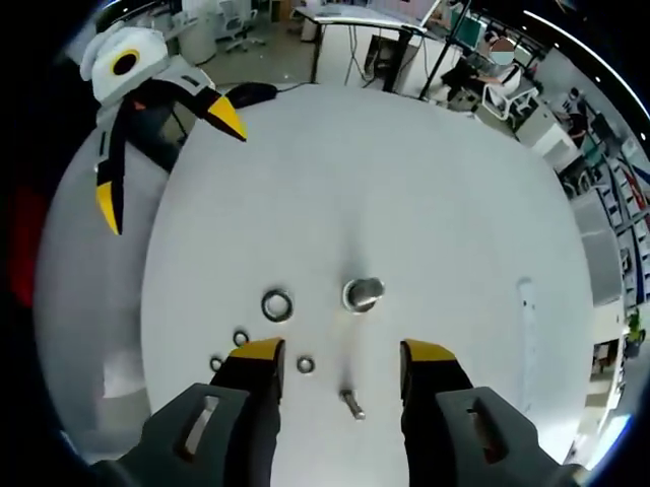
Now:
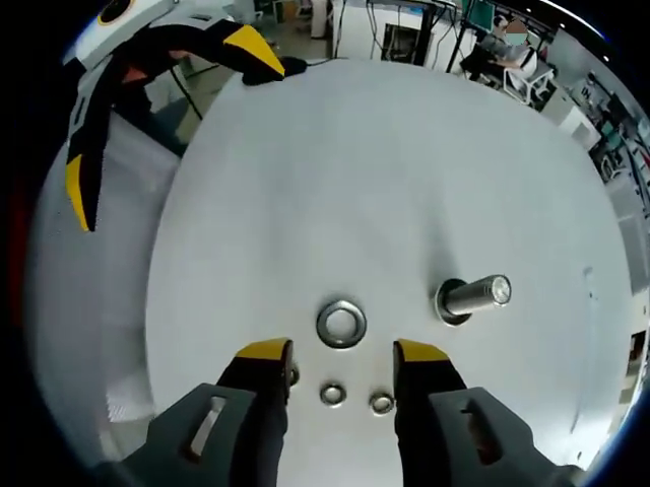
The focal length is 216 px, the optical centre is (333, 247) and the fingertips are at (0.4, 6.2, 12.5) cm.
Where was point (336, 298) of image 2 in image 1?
[275, 287]
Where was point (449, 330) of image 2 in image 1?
[354, 316]
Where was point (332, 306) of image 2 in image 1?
[272, 293]
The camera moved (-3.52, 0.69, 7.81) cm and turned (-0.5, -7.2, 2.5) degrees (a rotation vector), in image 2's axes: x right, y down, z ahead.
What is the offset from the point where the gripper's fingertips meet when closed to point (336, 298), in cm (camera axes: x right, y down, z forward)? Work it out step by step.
In image 1: (275, 287)
Lens distortion: too large to triangulate
Depth ≈ 15.6 cm
Right of the camera = (x − centre x) × depth ÷ focal length = (336 − 333) × 15.6 ÷ 216 = 0.2 cm
Down from the camera = (y − centre y) × depth ÷ focal length = (298 − 247) × 15.6 ÷ 216 = 3.7 cm
From the fingertips = (right, down, depth) − fingertips = (0.2, 3.7, 15.6) − (0.4, 6.2, 12.5) = (-0.2, -2.5, 3.1) cm
If I closed now, would that point be between the fingertips? no
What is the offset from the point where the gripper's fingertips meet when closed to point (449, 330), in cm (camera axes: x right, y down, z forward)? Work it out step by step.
In image 1: (354, 316)
Lens distortion: too large to triangulate
Depth ≈ 14.5 cm
Right of the camera ≈ 9.2 cm
Down from the camera ≈ 6.6 cm
From the fingertips = (right, down, depth) − fingertips = (9.2, 6.6, 14.5) − (0.4, 6.2, 12.5) = (8.8, 0.4, 2.0) cm
If I closed now, would that point be between the fingertips? no
